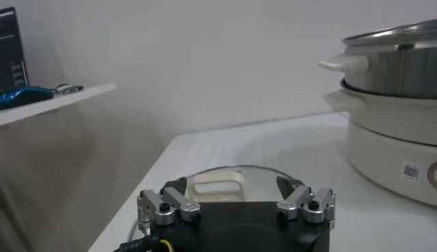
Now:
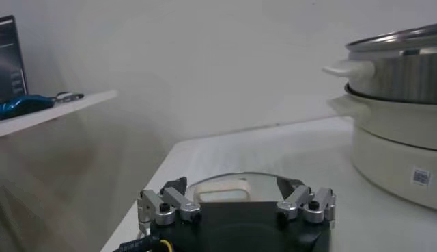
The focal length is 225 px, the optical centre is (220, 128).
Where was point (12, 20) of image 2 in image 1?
[13, 11]
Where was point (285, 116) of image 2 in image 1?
[284, 111]
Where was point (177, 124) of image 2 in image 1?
[176, 118]
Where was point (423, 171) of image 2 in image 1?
[412, 165]
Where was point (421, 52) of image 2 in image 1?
[416, 47]
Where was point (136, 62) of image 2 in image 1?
[135, 55]
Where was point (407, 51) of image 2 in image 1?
[402, 46]
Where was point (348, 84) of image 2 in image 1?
[344, 79]
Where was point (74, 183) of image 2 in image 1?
[74, 174]
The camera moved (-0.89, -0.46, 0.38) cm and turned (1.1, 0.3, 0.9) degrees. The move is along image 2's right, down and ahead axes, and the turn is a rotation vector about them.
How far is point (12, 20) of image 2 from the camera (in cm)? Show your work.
Match in image 1: (13, 11)
Lens distortion: small
Corrected for the turn = (13, 11) rotated by (-1.1, -0.3, -0.9) degrees = (11, 19)
Disparity in x = 11 - 12 = -1 px, too small to triangulate
Depth ≈ 64.1 cm
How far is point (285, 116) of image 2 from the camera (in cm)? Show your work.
Match in image 1: (284, 111)
Lens distortion: small
Corrected for the turn = (284, 111) rotated by (-1.1, -0.3, -0.9) degrees = (282, 114)
Disparity in x = 282 - 285 = -3 px, too small to triangulate
Depth ≈ 70.0 cm
